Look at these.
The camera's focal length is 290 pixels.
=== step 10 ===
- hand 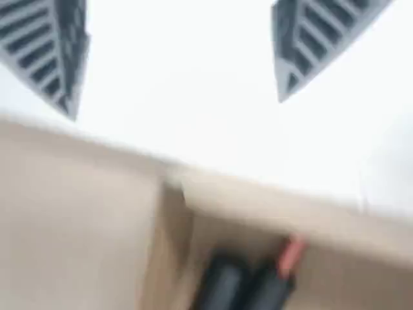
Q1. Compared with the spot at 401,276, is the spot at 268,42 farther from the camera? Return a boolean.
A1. true

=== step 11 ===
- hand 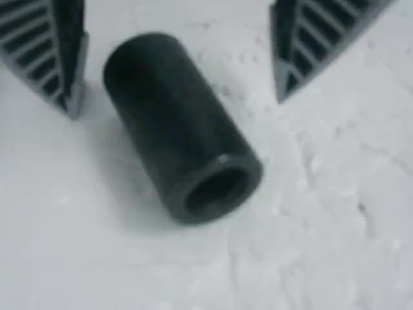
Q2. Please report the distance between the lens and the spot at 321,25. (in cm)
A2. 6.8 cm or so.

